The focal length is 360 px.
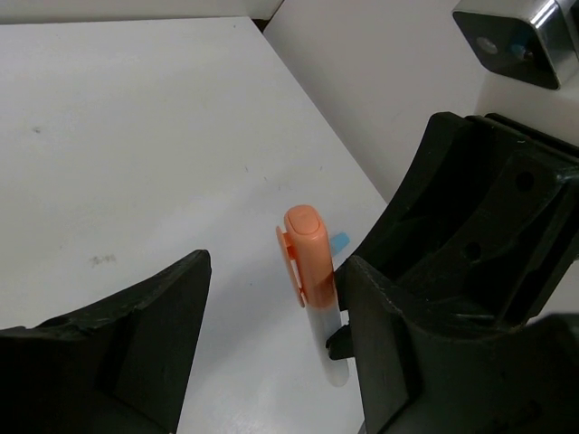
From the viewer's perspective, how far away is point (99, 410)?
0.067m

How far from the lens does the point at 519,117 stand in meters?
0.159

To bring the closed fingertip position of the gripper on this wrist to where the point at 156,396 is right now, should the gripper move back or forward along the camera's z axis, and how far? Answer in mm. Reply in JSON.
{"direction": "back", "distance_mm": 60}

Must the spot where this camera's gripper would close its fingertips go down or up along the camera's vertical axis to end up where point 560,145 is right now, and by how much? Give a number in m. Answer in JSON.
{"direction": "up", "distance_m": 0.047}

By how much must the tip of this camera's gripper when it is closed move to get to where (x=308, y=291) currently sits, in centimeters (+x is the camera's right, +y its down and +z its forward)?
(1.4, 1.3, 0.0)

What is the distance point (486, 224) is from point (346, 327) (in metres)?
0.075

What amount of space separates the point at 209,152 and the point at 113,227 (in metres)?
0.192

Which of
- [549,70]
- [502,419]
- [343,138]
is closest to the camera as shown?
[502,419]

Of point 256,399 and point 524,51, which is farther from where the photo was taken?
point 256,399

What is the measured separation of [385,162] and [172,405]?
2.507 feet

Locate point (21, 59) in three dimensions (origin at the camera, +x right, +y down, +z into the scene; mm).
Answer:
(-321, -193, 421)

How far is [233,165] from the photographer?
558 mm

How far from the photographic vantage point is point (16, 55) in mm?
420

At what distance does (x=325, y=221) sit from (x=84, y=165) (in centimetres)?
38.3

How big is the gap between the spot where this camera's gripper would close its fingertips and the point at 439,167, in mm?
87

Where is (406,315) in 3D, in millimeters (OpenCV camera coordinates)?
(27, 22, 81)

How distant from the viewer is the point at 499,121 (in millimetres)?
166

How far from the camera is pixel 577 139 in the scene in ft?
0.457

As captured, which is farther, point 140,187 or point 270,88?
point 270,88

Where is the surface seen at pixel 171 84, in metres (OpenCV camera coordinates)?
(-0.184, -0.211, 0.550)

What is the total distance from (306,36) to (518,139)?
730 millimetres

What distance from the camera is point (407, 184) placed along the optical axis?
0.177m

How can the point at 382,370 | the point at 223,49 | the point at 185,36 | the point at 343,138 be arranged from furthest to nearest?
the point at 343,138 → the point at 223,49 → the point at 185,36 → the point at 382,370

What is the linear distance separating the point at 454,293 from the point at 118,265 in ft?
1.148

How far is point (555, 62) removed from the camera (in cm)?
13.1

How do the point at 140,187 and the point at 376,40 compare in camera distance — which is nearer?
the point at 140,187

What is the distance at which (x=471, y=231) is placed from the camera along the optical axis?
0.145 m
